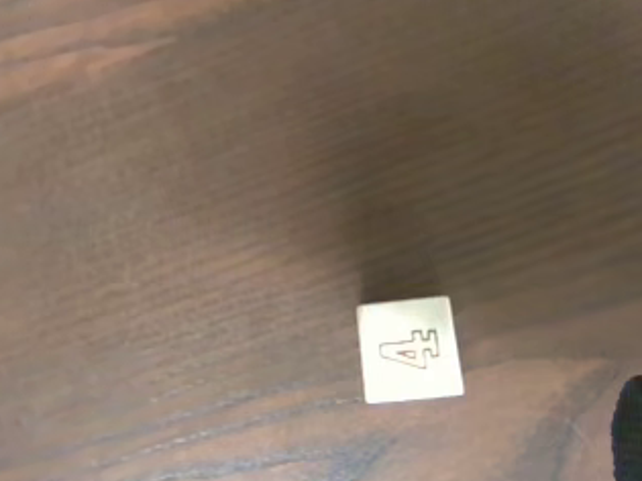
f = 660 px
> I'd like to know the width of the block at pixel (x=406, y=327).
about 2.9 centimeters
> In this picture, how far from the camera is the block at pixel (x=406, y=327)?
about 20.6 centimeters
